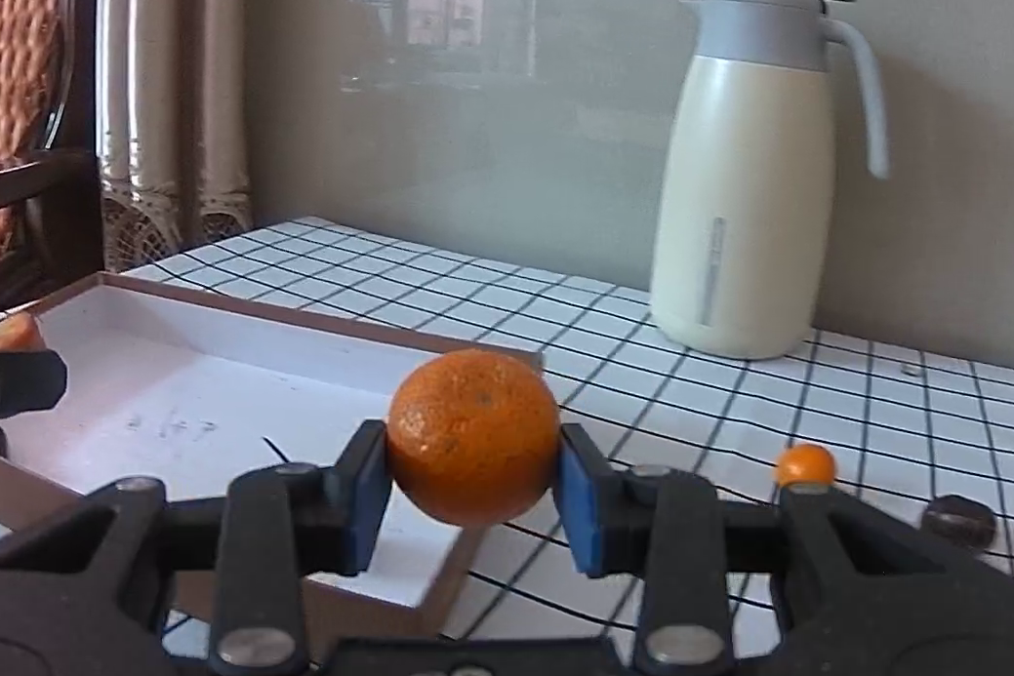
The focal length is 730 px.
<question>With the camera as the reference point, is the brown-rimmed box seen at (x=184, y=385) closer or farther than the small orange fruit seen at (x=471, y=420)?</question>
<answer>farther</answer>
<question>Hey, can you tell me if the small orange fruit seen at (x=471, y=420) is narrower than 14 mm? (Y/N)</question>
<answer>N</answer>
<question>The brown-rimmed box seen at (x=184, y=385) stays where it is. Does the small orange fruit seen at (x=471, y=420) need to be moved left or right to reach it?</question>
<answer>left</answer>
